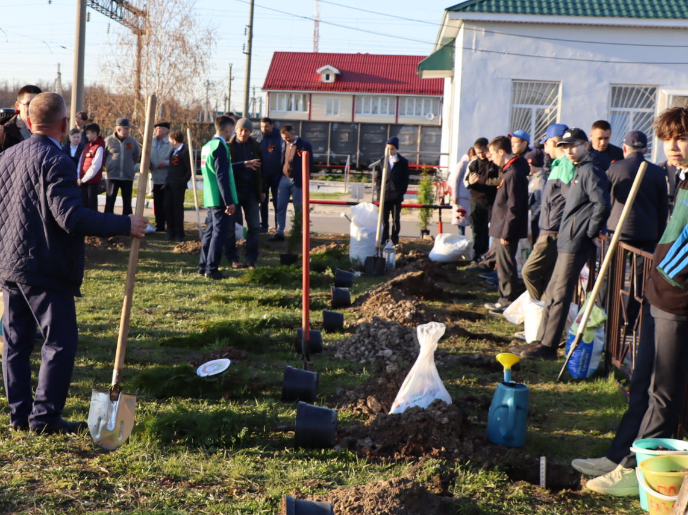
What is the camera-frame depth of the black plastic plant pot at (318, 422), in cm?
526.6
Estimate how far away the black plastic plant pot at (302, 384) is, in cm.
617.6
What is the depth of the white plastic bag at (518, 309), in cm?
929.7
